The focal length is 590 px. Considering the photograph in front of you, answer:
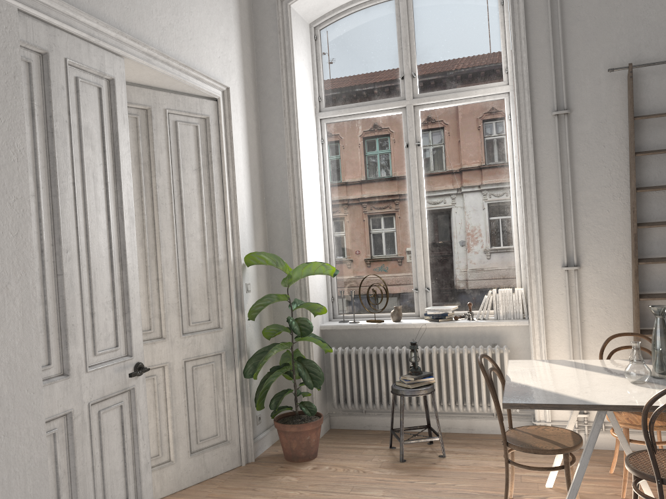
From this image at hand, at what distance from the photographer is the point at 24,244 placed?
2.66 meters

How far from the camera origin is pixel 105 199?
3259mm

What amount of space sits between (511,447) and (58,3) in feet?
11.0

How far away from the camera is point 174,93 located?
4.23 m

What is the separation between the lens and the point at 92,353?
3079 mm

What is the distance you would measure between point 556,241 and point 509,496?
188 cm

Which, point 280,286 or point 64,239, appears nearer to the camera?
point 64,239

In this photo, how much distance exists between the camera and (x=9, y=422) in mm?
2524

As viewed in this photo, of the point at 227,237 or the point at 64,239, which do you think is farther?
the point at 227,237

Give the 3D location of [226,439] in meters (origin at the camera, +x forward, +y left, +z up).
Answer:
(4.40, 0.80, -1.43)

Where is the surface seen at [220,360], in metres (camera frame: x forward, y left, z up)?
(4.40, 0.85, -0.83)

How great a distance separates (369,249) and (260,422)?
1.80 metres

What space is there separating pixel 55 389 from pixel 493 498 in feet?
8.57

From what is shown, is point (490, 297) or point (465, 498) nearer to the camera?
point (465, 498)

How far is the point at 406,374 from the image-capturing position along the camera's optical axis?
4.89 metres

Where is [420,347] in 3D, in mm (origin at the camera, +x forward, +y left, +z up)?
(4883, -728, -819)

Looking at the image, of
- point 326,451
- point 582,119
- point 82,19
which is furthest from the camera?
point 326,451

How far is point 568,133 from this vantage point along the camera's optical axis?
171 inches

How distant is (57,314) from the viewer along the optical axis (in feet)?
9.41

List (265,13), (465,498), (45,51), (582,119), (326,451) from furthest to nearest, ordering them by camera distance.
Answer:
1. (265,13)
2. (326,451)
3. (582,119)
4. (465,498)
5. (45,51)

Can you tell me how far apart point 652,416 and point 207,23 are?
12.6 ft

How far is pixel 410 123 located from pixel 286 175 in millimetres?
1204

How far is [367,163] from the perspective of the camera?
5386mm
